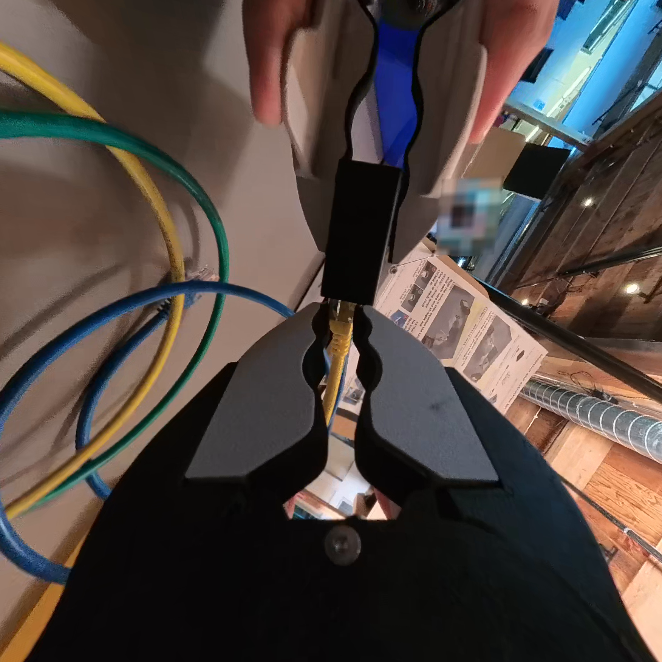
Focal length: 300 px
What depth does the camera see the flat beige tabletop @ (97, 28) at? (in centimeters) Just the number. 9.4
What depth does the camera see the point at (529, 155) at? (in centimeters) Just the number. 165.2
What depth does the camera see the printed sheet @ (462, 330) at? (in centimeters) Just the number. 52.7
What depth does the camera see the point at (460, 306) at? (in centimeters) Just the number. 51.3
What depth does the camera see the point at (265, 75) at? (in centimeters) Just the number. 8.8
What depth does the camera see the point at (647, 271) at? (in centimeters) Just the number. 356.5
